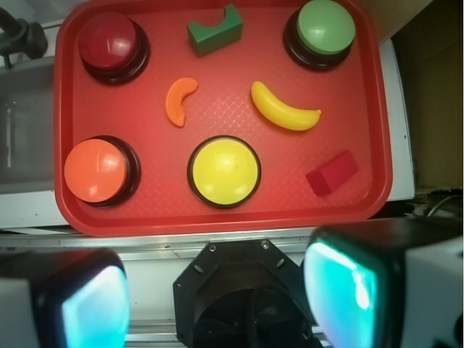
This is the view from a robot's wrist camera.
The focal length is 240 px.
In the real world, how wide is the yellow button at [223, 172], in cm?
8.4 cm.

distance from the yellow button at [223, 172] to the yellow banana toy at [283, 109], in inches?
4.2 in.

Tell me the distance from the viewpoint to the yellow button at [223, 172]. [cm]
27.5 cm.

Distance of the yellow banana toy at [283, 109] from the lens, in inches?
11.3 in.

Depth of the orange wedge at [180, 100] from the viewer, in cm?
30.0 cm.

